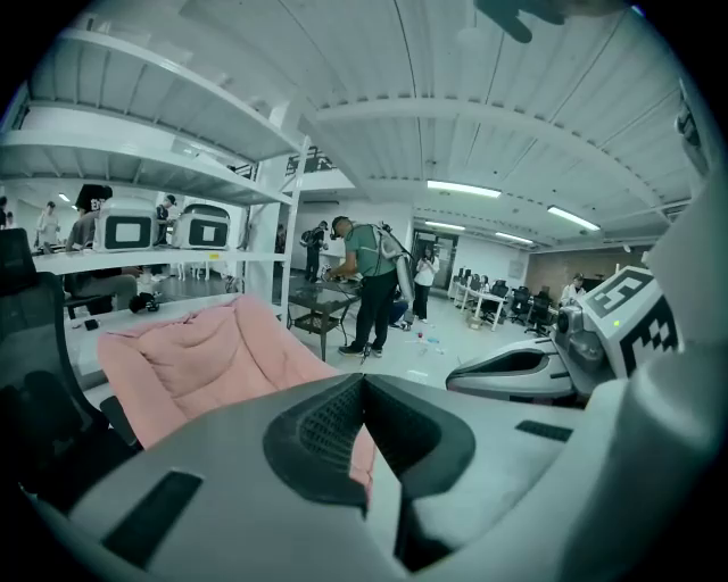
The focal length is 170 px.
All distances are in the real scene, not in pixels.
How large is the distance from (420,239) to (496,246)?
9.256ft

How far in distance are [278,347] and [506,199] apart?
526.6 cm

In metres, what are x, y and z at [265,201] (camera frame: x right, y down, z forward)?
(-0.833, -0.739, 1.244)

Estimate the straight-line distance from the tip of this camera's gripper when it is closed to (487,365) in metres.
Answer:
0.123

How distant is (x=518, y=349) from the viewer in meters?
0.136

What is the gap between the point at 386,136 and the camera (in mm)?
2193

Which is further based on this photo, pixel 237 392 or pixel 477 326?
pixel 477 326

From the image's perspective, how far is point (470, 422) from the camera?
0.048 metres

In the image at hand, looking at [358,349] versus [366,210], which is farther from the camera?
[366,210]

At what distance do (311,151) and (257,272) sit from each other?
14.006ft

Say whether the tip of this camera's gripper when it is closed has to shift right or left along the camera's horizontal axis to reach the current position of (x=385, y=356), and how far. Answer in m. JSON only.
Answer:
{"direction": "right", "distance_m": 0.262}

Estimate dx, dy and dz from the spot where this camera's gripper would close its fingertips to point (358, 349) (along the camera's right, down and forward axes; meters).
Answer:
(-0.076, 0.672, 1.885)

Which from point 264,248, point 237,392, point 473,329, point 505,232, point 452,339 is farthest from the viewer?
point 505,232

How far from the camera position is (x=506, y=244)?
503.1 cm

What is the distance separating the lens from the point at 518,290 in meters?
4.873

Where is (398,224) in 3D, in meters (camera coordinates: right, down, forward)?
(1.025, -1.953, 4.944)

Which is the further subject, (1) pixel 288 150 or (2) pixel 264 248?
(2) pixel 264 248

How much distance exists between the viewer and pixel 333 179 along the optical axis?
3.891m

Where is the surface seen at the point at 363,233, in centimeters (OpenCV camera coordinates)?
(-1.2, -55.6, 166.8)

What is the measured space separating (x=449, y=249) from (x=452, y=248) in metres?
0.089

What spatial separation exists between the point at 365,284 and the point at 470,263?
5.159 m

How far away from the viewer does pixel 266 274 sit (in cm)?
167.0

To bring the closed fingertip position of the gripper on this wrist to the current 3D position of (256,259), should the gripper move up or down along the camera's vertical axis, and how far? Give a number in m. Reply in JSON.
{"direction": "up", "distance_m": 0.249}

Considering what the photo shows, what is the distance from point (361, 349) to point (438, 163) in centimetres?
348.8

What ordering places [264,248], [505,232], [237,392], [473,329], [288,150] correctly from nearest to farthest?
[237,392]
[288,150]
[264,248]
[473,329]
[505,232]

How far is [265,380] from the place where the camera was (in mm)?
624

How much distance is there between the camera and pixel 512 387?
0.305 ft
